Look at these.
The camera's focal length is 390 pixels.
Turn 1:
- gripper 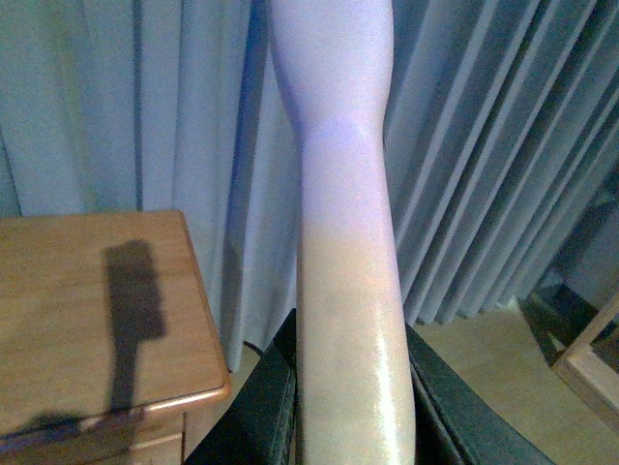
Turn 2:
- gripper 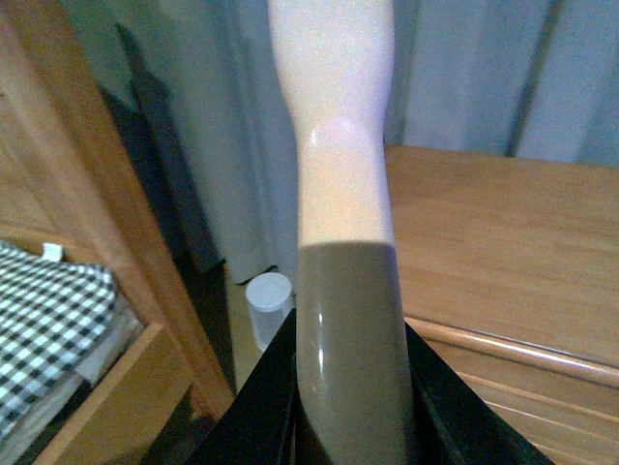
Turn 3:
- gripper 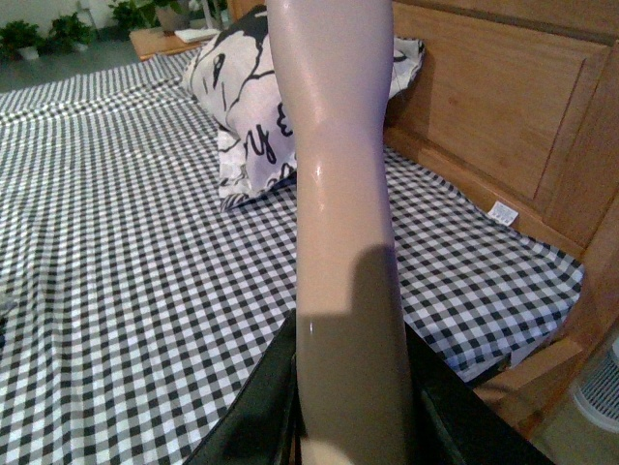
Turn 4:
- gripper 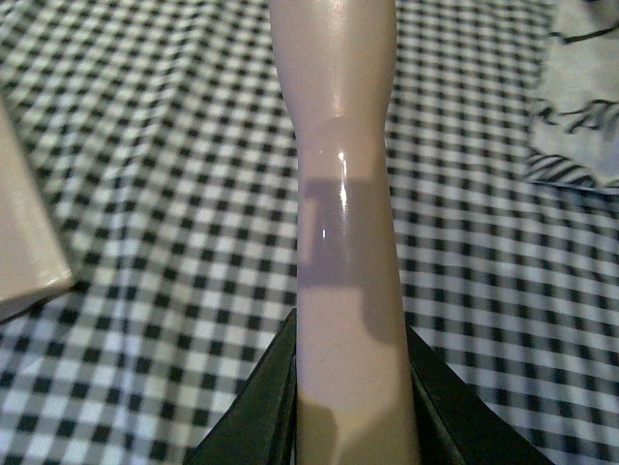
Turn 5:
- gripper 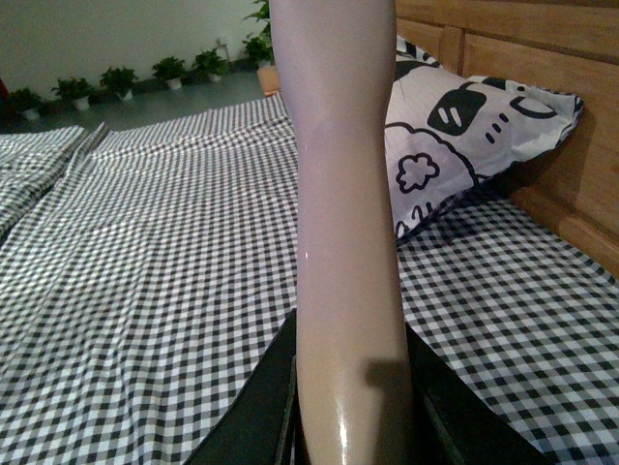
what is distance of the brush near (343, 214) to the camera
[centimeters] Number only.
9.0

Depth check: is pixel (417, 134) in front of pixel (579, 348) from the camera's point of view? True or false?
false

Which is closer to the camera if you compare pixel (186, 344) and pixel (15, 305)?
pixel (186, 344)

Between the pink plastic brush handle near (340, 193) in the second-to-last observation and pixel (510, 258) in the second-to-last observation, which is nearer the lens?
pink plastic brush handle near (340, 193) in the second-to-last observation

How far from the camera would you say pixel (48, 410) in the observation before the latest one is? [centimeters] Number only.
22.0

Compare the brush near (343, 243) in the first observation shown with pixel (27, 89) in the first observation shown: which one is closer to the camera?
brush near (343, 243) in the first observation shown

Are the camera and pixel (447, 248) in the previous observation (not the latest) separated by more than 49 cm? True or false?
false

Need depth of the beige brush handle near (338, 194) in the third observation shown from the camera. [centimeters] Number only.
8.9

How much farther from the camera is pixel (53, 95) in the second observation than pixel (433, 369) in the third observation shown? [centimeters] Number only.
24.9

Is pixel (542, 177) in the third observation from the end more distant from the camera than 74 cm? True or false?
false

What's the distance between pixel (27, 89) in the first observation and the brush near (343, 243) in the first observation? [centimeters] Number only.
68.9

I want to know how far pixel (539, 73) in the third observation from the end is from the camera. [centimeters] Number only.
44.5

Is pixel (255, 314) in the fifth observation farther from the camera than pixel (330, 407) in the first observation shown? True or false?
true

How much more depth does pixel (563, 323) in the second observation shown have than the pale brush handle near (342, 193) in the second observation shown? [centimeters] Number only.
29.7

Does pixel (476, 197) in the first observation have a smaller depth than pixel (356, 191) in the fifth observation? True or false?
false

